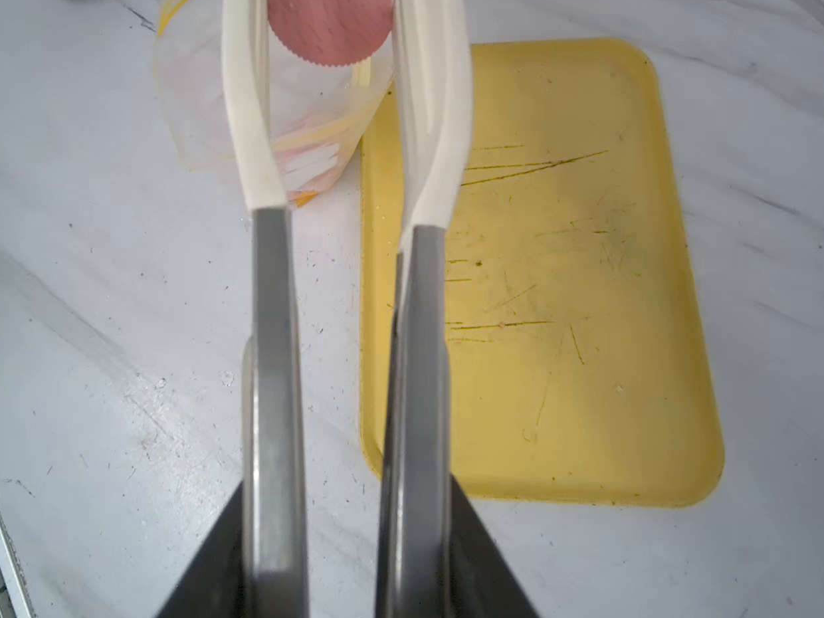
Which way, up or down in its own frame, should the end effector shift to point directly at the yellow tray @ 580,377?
down

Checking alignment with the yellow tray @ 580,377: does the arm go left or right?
right

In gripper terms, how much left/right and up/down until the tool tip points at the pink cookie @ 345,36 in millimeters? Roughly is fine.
2 to the left, then 80 up

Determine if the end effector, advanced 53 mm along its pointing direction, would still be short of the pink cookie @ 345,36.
yes

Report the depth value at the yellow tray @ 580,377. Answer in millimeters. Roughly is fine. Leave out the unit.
296

